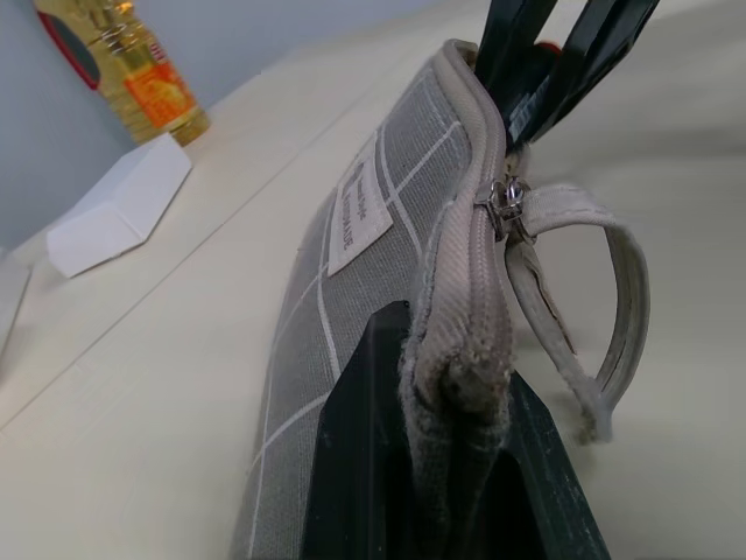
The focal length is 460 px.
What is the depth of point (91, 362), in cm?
26.5
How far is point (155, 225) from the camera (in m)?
0.394
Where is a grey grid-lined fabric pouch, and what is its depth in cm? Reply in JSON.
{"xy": [385, 244], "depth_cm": 12.6}
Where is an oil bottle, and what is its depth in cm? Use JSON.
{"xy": [117, 71], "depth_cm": 53.8}
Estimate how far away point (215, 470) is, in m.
0.156
